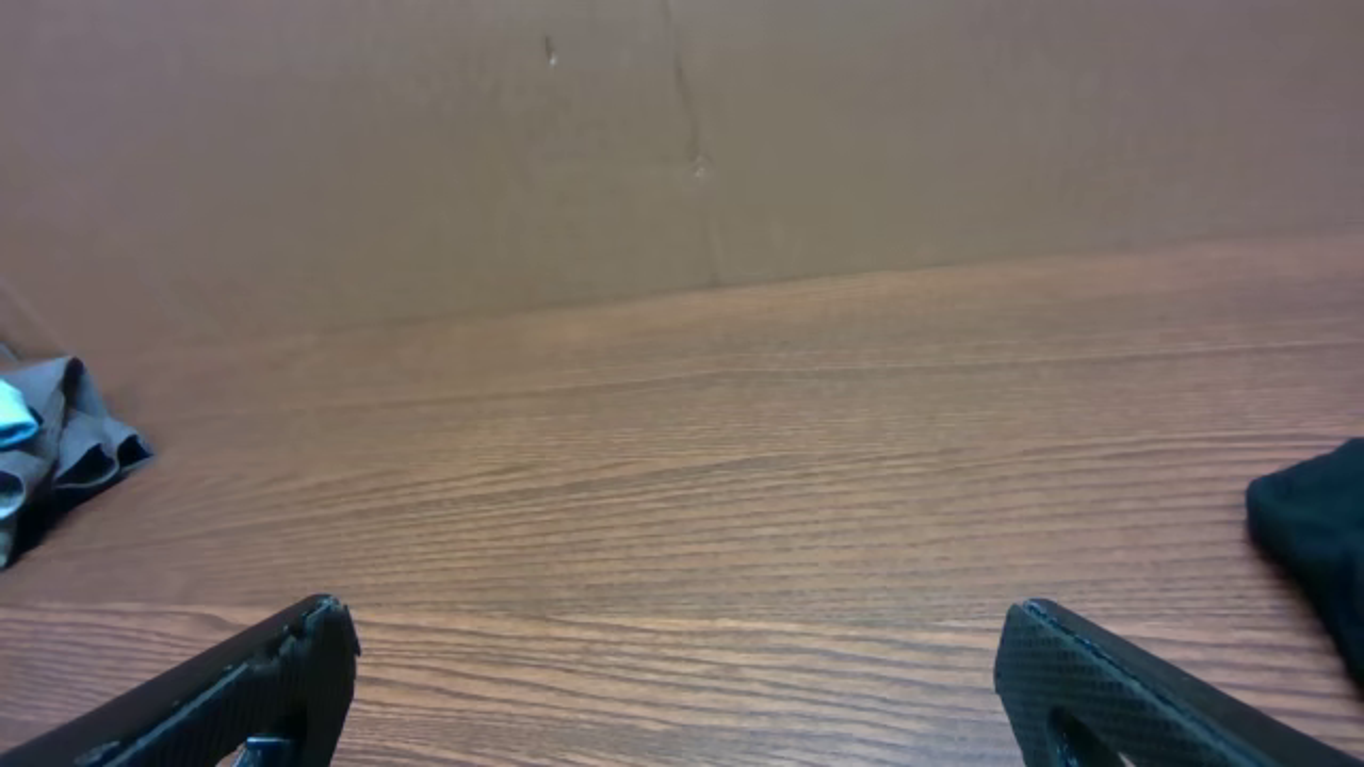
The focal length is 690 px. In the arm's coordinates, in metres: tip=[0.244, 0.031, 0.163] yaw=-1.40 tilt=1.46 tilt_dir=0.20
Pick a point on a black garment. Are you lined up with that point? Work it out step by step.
Black garment: pixel (1305, 501)
Going straight down, the gripper lands: below the image
Error right in the image ≈ 0.230 m
Error up in the image ≈ 0.152 m
Image right, in the arm's axes = (cos(yaw), sin(yaw)) = (cos(-1.40), sin(-1.40)) = (0.170, -0.985)
Image up, in the arm's axes = (-sin(yaw), cos(yaw)) = (0.985, 0.170)
Move = error right * image right + error up * image up = 0.230 * (0.170, -0.985) + 0.152 * (0.985, 0.170) = (0.189, -0.201) m
Goal = tip + move = (0.244, 0.031) + (0.189, -0.201) = (0.433, -0.170) m
Distance to move = sqrt(0.189^2 + (-0.201)^2) = 0.276 m
Lined up (within 0.02 m)? 0.276 >= 0.02, so no
